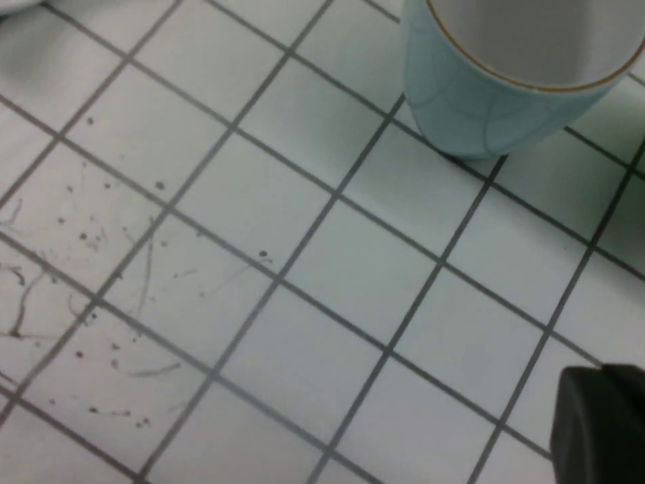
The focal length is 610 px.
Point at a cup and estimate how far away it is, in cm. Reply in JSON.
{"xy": [509, 81], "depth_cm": 17.3}
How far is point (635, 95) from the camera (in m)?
0.27
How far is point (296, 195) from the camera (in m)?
0.23
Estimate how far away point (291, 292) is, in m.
0.22
